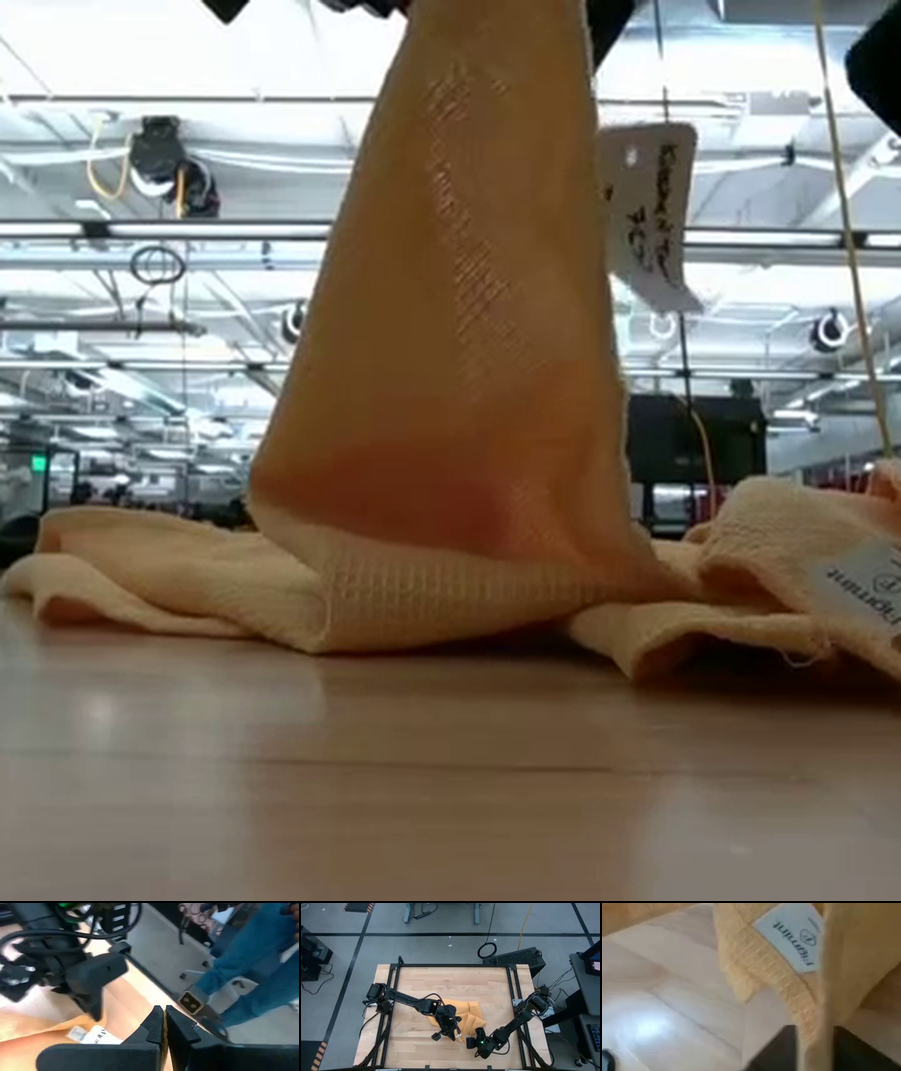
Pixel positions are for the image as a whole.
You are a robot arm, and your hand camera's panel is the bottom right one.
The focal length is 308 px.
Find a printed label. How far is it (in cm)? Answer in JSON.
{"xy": [793, 934], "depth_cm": 10.5}
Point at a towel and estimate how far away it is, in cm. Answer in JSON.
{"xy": [862, 915], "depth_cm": 9.4}
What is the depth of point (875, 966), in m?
0.101
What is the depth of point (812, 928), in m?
0.102
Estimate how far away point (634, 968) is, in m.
0.242
